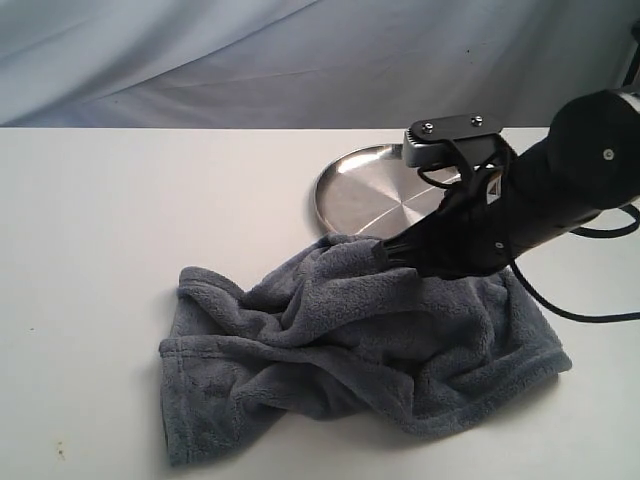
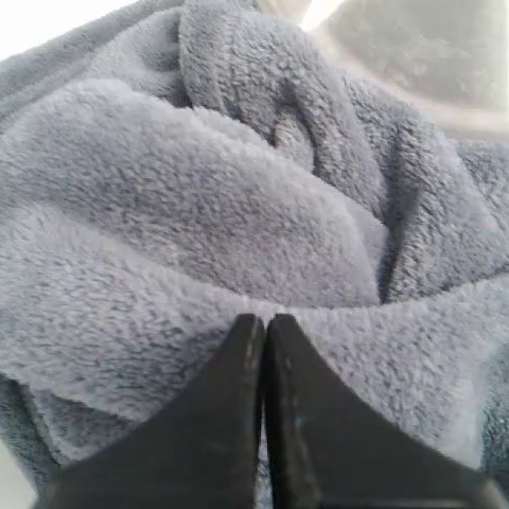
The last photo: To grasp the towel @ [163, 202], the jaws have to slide left.
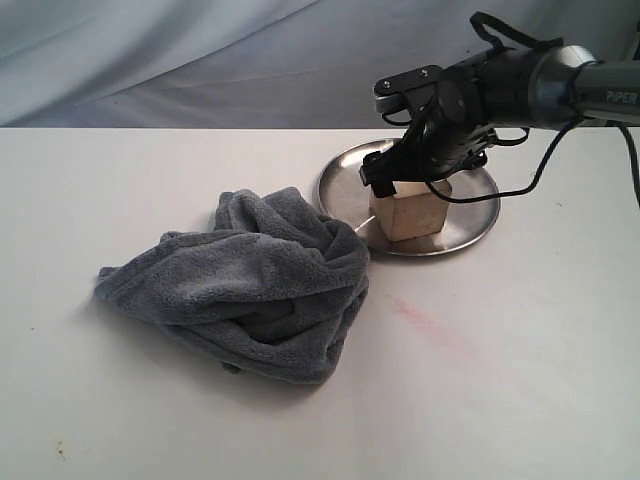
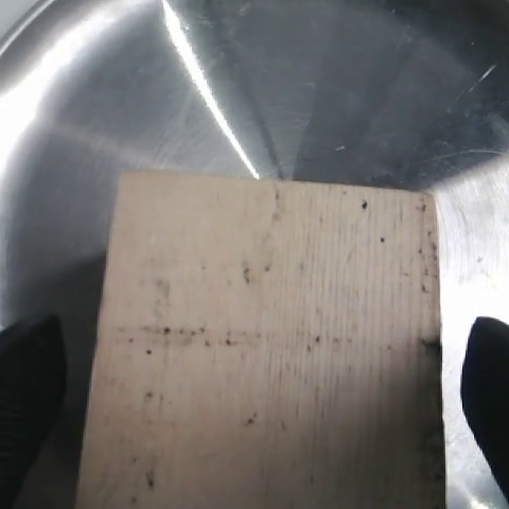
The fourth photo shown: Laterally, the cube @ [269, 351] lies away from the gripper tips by 1 mm to the right.
